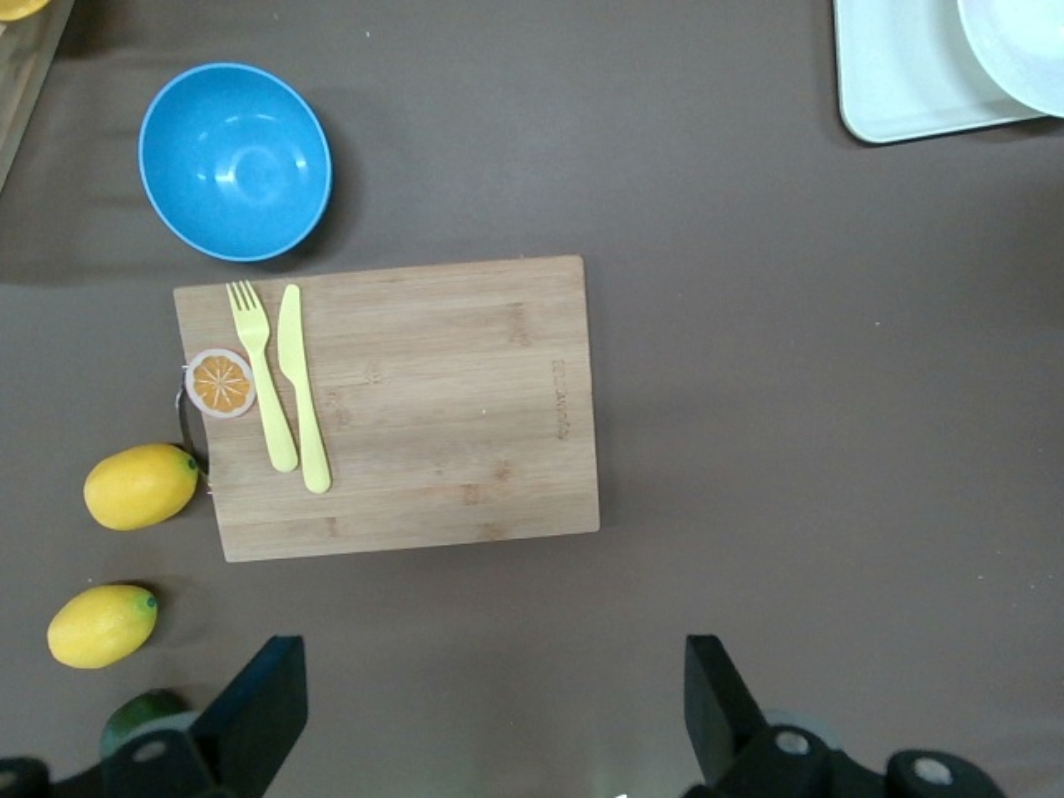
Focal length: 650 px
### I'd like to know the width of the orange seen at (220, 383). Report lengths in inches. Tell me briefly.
2.2 inches wide.

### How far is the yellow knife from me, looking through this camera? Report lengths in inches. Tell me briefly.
Roughly 20.3 inches.

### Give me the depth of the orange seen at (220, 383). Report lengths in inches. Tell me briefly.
About 20.6 inches.

